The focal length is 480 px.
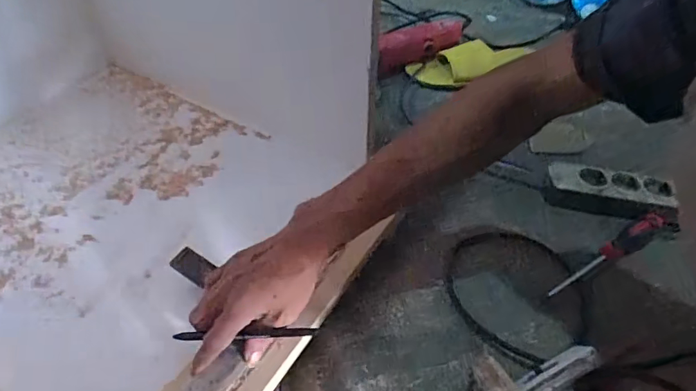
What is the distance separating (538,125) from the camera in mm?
432

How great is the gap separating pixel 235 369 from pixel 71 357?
165 mm

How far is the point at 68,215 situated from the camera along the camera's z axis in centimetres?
58.8

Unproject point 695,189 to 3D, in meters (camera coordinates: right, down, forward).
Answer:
(0.466, -0.008, 0.638)

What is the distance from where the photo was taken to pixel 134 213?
0.595m

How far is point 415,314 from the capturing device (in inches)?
21.49

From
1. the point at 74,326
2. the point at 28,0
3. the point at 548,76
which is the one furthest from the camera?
the point at 28,0

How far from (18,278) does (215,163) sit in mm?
260

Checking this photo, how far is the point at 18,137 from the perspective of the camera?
27.37 inches

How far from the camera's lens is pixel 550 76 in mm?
407

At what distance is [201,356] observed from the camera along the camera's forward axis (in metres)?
0.436

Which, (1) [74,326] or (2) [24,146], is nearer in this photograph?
(1) [74,326]

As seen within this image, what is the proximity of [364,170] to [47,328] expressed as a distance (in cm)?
35.9

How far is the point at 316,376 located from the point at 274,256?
0.472 feet

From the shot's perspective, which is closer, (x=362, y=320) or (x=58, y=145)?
(x=362, y=320)

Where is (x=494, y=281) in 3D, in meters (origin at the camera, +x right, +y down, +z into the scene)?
(0.181, 0.106, 0.590)

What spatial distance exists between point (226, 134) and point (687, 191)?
64.0 cm

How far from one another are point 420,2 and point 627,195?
3.752 feet

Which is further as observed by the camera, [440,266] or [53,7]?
[53,7]

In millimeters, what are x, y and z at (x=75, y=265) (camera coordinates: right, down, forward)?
(-309, 79, 540)

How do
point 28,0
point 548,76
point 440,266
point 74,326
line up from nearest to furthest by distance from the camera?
1. point 548,76
2. point 74,326
3. point 440,266
4. point 28,0

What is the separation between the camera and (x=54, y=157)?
2.161 feet

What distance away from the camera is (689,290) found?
583 mm
